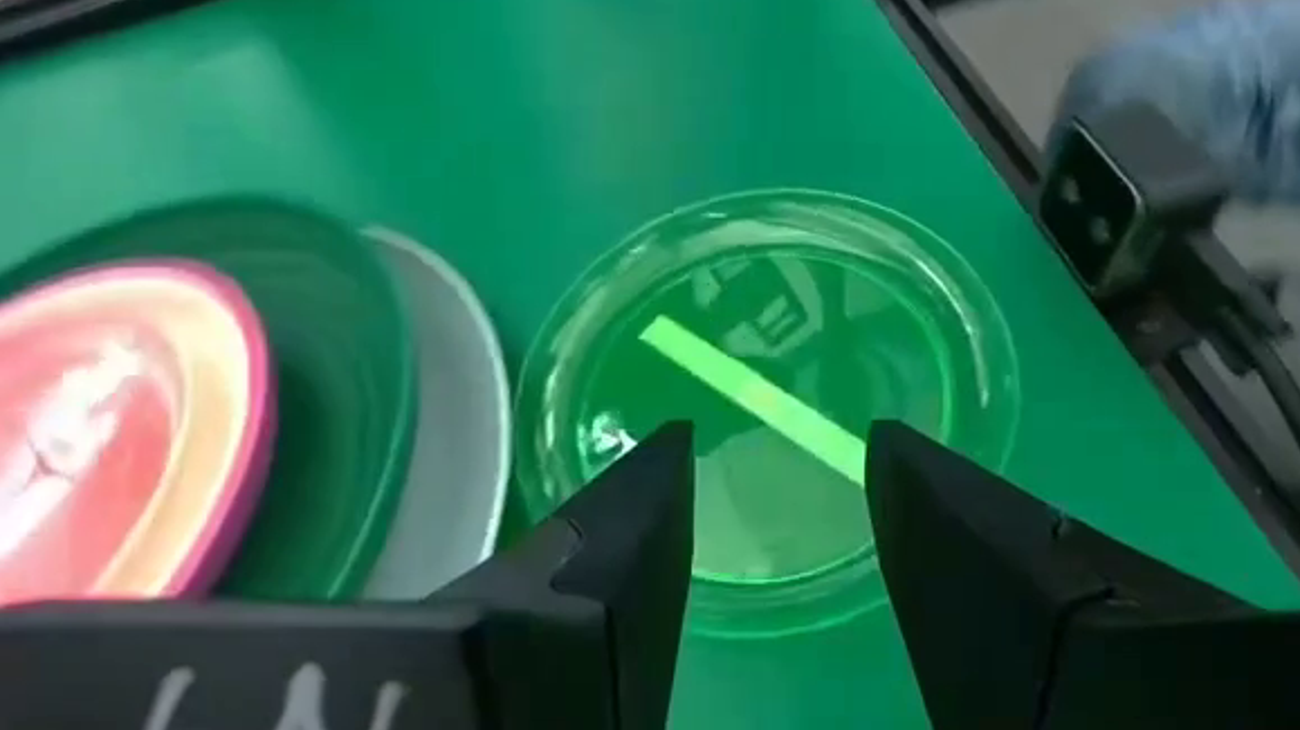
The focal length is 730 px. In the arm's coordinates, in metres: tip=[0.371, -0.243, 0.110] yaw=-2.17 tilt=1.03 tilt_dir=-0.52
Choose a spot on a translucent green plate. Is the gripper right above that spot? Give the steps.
Translucent green plate: pixel (782, 320)
Going straight down, the gripper lands at: (808, 651)
Offset right in the picture: about 0.000 m
Offset up in the picture: about 0.107 m
Picture right, in the arm's axes = (cos(yaw), sin(yaw)) = (cos(-2.17), sin(-2.17)) = (-0.564, -0.826)
Picture up, in the arm's axes = (-sin(yaw), cos(yaw)) = (0.826, -0.564)
Move = offset right * picture right + offset up * picture up = 0.000 * (-0.564, -0.826) + 0.107 * (0.826, -0.564) = (0.088, -0.060) m
New position = tip + move = (0.371, -0.243) + (0.088, -0.060) = (0.459, -0.303) m
Distance to move = sqrt(0.088^2 + (-0.060)^2) = 0.107 m
Lined up (within 0.02 m)? 0.107 >= 0.02, so no
